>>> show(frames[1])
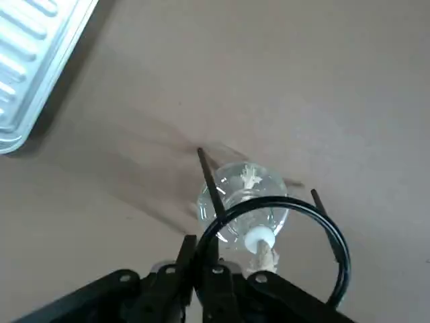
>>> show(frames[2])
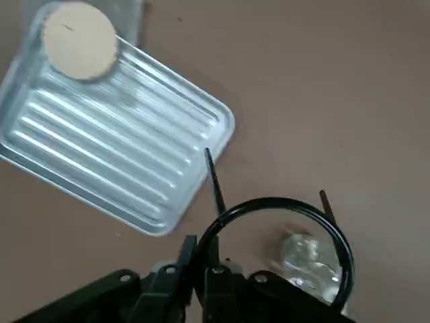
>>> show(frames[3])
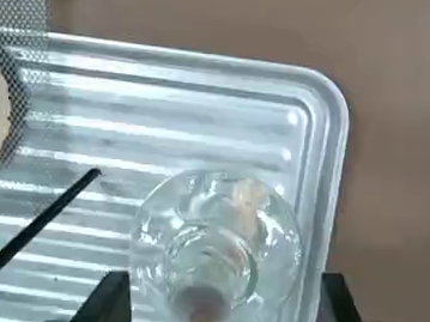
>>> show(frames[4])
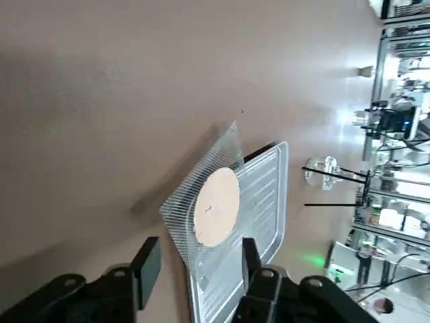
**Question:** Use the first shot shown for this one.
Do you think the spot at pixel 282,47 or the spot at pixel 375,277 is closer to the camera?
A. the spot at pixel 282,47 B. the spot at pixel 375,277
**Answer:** A. the spot at pixel 282,47

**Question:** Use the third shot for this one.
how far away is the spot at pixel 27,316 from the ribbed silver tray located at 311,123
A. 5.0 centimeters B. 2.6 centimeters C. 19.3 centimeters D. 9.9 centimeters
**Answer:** C. 19.3 centimeters

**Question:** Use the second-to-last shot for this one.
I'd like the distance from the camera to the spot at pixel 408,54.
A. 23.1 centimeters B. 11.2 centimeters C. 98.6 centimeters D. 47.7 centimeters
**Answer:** A. 23.1 centimeters

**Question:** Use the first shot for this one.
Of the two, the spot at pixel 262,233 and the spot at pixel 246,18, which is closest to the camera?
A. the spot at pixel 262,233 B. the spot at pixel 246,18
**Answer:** A. the spot at pixel 262,233

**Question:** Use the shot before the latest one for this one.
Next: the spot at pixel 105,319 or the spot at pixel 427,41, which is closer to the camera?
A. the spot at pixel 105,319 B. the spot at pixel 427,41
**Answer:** A. the spot at pixel 105,319

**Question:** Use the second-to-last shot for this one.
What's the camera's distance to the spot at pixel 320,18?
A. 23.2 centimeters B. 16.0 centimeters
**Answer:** A. 23.2 centimeters

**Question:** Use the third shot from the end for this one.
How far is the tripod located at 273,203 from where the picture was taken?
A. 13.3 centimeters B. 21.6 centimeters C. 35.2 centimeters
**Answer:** A. 13.3 centimeters

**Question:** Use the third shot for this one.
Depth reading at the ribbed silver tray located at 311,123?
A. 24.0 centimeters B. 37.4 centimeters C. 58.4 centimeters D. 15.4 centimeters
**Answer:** A. 24.0 centimeters

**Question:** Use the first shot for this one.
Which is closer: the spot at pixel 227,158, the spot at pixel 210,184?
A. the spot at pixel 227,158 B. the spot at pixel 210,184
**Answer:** B. the spot at pixel 210,184

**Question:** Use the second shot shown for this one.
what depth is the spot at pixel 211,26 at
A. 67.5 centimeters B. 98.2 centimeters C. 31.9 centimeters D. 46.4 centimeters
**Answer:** C. 31.9 centimeters

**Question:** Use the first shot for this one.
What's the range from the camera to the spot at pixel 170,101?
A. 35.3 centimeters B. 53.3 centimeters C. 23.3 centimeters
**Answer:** C. 23.3 centimeters

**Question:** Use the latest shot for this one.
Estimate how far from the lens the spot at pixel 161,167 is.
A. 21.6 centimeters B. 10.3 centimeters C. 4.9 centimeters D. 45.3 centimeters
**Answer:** A. 21.6 centimeters

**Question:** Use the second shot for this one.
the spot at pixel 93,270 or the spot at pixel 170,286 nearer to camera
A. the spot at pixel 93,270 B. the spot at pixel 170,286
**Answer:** B. the spot at pixel 170,286

